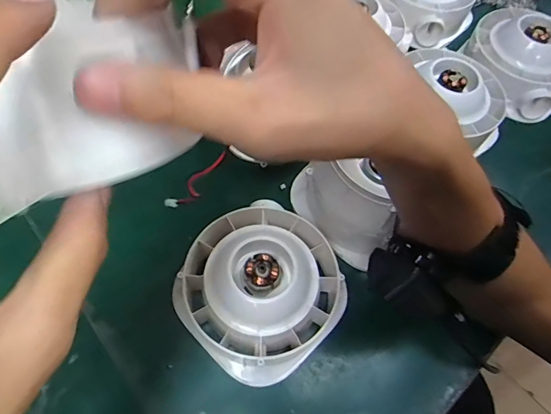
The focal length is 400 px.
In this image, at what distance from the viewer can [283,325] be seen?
319 mm

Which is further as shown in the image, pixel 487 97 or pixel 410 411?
pixel 487 97

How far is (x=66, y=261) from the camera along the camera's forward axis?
0.424ft

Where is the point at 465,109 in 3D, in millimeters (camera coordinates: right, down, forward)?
(199, -102, 423)

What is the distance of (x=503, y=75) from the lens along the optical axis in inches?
18.14

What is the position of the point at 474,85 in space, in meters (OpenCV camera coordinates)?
(0.210, -0.128, 0.427)

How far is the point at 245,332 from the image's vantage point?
1.032 ft

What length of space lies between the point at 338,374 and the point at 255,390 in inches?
2.83

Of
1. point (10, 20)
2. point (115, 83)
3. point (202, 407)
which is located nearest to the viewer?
point (10, 20)

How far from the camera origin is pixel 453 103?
0.423 m

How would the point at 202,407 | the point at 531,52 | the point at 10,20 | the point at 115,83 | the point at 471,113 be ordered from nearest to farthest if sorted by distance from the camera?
the point at 10,20, the point at 115,83, the point at 202,407, the point at 471,113, the point at 531,52

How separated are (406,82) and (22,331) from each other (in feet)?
0.500

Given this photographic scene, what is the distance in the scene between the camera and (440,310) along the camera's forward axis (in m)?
0.378

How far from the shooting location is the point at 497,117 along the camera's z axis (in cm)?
42.7

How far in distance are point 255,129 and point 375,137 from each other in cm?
4.7

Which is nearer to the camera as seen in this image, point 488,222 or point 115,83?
point 115,83

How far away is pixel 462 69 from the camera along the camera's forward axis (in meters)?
0.436

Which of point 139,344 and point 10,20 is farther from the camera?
point 139,344

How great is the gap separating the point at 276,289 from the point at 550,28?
442mm

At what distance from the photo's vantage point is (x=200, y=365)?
34.2 centimetres

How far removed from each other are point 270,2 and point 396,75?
0.177ft

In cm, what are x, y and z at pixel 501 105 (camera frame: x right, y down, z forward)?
(24.2, -10.8, 43.4)
